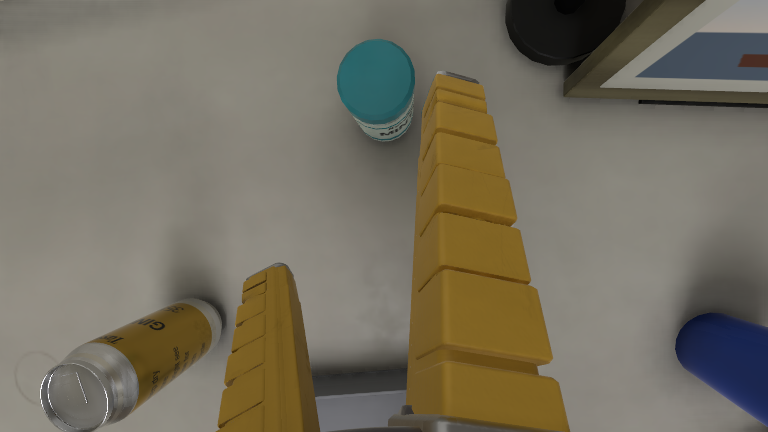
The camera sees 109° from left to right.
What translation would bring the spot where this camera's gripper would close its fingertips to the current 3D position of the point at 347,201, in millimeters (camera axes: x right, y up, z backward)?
(-46, 29, -153)

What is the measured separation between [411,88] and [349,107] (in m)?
0.046

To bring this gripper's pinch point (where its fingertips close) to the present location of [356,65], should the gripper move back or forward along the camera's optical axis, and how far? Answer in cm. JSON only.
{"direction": "forward", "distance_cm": 5.7}

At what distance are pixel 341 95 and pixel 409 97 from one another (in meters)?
0.049

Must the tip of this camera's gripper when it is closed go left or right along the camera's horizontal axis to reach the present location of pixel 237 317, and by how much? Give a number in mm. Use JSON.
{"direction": "left", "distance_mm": 68}

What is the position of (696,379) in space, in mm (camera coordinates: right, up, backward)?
(310, -162, -275)

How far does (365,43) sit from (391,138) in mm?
90

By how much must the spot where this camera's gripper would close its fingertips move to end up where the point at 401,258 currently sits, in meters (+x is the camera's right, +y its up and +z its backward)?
(0.011, -0.031, -0.152)

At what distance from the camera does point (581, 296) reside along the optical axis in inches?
10.99

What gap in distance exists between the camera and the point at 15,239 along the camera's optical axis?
0.333 metres

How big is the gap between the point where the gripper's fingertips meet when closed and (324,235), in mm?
174

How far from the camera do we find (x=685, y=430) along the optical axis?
0.279 meters

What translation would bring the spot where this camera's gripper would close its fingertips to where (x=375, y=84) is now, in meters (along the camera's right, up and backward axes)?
(-0.013, 0.107, -0.056)

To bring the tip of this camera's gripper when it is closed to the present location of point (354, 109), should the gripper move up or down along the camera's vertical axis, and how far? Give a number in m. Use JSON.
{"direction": "up", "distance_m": 0.091}

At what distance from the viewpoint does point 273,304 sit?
11.7cm

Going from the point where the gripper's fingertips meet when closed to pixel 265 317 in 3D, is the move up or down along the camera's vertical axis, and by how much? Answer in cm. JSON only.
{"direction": "down", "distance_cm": 2.7}

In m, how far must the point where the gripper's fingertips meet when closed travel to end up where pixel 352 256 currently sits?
0.165

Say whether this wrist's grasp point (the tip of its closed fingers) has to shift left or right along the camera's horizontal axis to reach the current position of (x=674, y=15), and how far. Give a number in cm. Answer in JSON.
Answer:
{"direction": "right", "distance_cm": 16.9}

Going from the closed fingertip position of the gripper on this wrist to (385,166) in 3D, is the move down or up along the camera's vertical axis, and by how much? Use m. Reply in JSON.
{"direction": "up", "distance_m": 0.065}

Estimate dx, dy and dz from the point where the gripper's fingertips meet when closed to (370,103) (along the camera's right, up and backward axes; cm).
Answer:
(-1.7, 9.4, -5.8)
